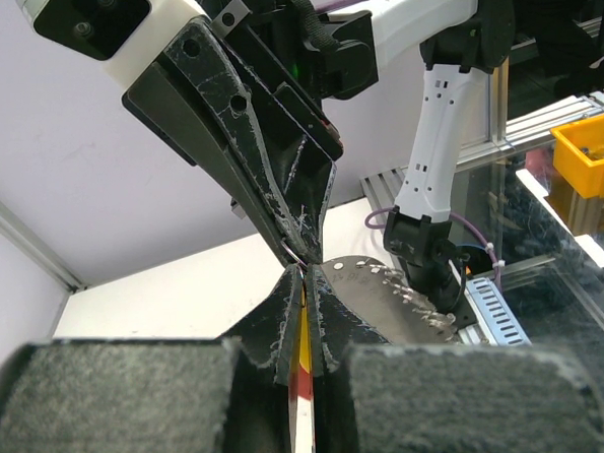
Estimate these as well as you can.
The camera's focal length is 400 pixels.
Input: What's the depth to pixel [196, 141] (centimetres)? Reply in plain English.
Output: The z-distance from the camera to pixel [196, 141] is 18.7 cm.
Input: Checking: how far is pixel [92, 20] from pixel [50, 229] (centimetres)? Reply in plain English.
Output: The direct distance between pixel [92, 20] and pixel [50, 229] works out to 81.1 cm.
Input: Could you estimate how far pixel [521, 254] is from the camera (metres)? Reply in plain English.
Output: Pixel [521, 254] appears at a camera distance of 0.610 m.
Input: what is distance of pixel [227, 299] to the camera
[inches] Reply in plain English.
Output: Pixel [227, 299] sits 29.1 in from the camera.
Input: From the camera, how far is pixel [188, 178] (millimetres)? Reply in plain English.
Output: Along the camera's viewing axis, pixel [188, 178] is 792 mm out.
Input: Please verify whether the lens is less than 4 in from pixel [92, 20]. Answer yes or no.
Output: No.
